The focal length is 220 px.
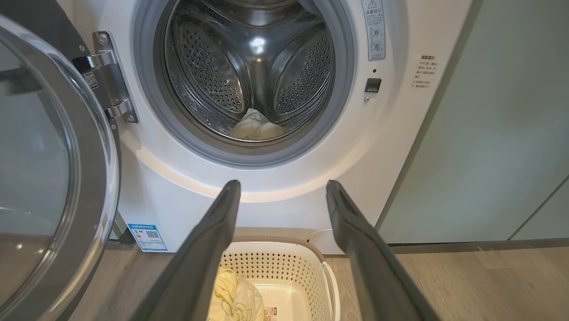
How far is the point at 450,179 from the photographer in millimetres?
447

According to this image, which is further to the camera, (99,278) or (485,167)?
(99,278)

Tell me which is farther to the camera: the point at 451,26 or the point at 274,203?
the point at 274,203

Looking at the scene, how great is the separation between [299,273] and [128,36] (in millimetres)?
565

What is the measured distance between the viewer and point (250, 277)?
55.3 cm

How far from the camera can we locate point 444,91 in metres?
0.334

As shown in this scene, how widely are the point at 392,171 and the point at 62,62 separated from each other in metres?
0.483

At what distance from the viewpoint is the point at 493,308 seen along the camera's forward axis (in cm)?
53.2

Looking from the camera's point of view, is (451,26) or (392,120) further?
(392,120)

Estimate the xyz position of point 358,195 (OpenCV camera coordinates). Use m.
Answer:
(0.157, 0.074, 0.465)

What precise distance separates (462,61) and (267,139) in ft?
1.113

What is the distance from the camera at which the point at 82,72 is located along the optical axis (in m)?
0.263

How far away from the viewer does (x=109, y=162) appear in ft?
0.766

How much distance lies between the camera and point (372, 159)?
41.0 cm

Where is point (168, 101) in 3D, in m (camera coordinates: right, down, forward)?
(-0.196, -0.100, 0.369)

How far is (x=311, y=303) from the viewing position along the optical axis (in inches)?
19.59

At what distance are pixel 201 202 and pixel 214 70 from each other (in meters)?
0.268

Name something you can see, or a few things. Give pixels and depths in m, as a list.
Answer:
- drum (256, 70): 0.397 m
- basket (308, 260): 0.494 m
